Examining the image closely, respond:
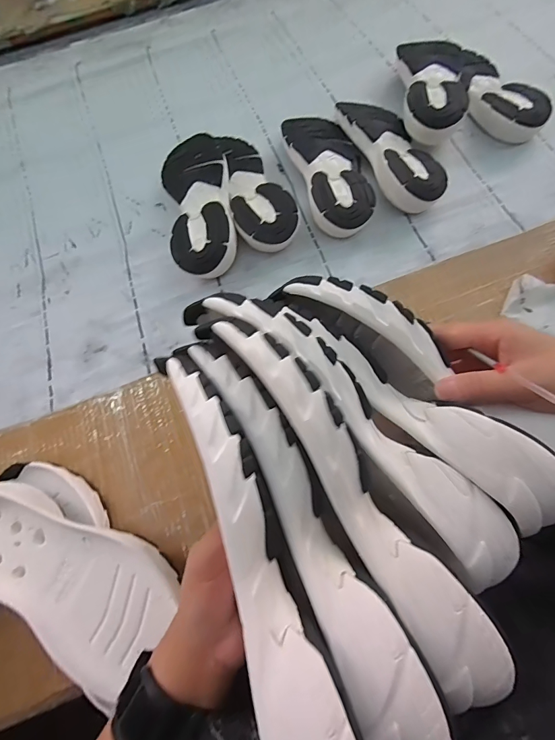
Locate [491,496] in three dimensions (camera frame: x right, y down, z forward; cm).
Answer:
(12.4, 7.3, 22.0)

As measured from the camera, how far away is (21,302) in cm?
54.5

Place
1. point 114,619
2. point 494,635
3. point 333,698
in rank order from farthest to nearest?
1. point 114,619
2. point 494,635
3. point 333,698

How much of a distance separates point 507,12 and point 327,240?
0.619 meters

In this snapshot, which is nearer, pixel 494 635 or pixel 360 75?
pixel 494 635

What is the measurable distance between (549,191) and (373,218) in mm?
257

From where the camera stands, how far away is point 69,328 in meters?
0.518

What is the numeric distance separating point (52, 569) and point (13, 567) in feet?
0.113

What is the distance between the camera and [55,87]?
72.8 centimetres

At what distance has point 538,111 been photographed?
558 mm

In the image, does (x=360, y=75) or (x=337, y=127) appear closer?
(x=337, y=127)

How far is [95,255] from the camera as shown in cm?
56.6

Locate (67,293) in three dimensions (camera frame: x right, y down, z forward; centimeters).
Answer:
(-30.1, -10.9, 54.4)

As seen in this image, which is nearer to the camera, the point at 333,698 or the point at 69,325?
the point at 333,698

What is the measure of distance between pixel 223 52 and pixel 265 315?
0.771 m

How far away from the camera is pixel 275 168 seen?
60.0 centimetres

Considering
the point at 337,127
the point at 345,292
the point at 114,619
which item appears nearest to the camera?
the point at 345,292

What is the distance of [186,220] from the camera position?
52.0cm

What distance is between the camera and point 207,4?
818 mm

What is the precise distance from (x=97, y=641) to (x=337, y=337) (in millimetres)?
302

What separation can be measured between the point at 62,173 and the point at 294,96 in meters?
0.418

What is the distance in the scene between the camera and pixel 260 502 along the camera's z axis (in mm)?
191

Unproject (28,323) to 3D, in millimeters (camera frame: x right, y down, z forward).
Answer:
(-348, -65, 531)
